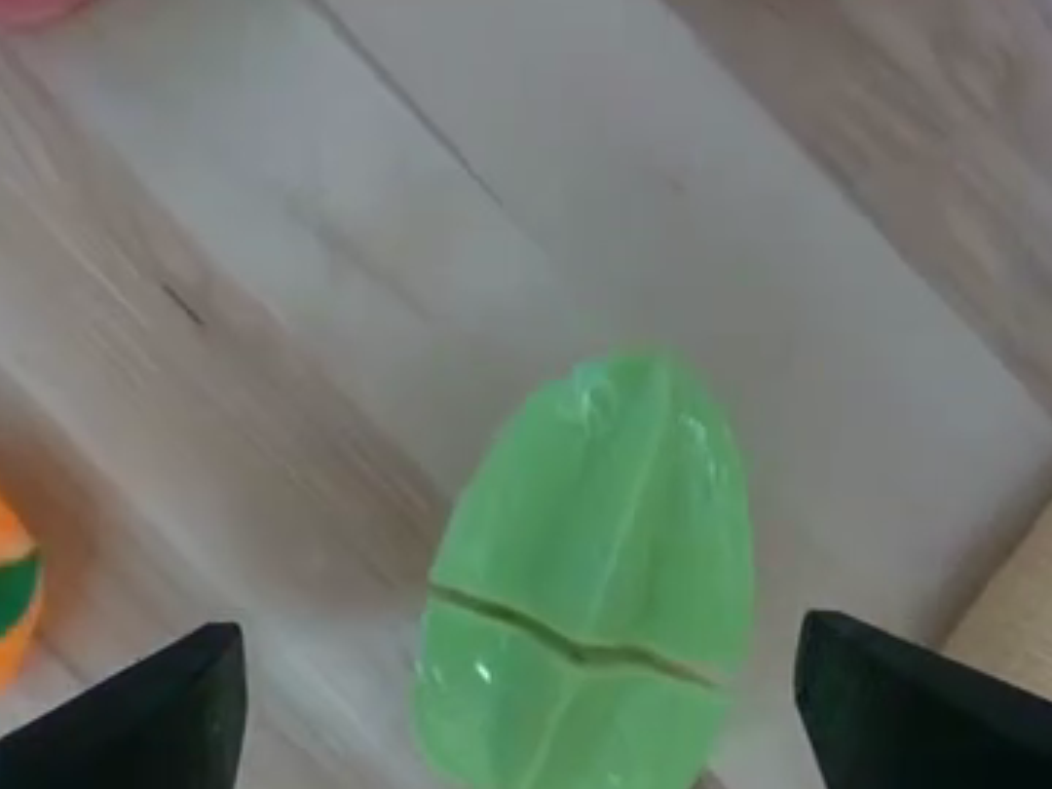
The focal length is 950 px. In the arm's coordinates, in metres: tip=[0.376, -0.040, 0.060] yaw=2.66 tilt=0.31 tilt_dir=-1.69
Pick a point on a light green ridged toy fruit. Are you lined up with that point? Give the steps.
Light green ridged toy fruit: pixel (585, 626)
Going straight down, the gripper lands at: (522, 610)
Gap right in the picture ≈ 0.010 m
Gap up in the picture ≈ -0.002 m
Picture right, in the arm's axes = (cos(yaw), sin(yaw)) = (cos(2.66), sin(2.66)) = (-0.886, 0.463)
Picture up, in the arm's axes = (-sin(yaw), cos(yaw)) = (-0.463, -0.886)
Move = gap right * picture right + gap up * picture up = 0.010 * (-0.886, 0.463) + (-0.002) * (-0.463, -0.886) = (-0.008, 0.006) m
New position = tip + move = (0.376, -0.040) + (-0.008, 0.006) = (0.368, -0.034) m
Length of the move = sqrt((-0.008)^2 + 0.006^2) = 0.010 m
Lined up (within 0.02 m)? 0.010 < 0.02, so yes
